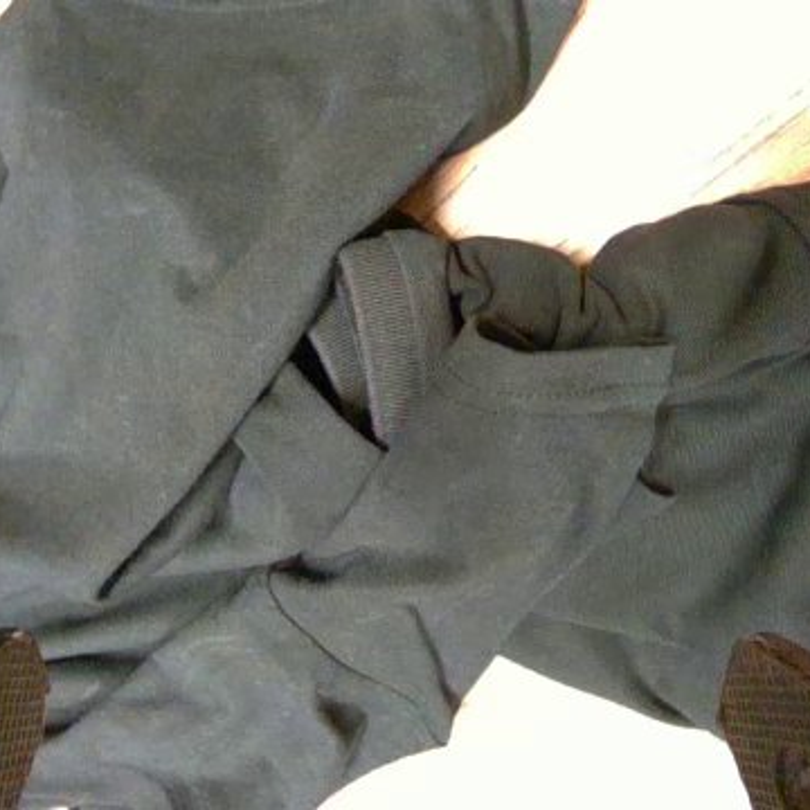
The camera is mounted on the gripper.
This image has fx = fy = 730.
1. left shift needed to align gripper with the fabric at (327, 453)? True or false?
true
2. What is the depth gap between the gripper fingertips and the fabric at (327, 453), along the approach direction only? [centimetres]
10.9 cm
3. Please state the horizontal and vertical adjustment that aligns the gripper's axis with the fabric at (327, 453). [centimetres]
1.6 cm left / 2.7 cm down
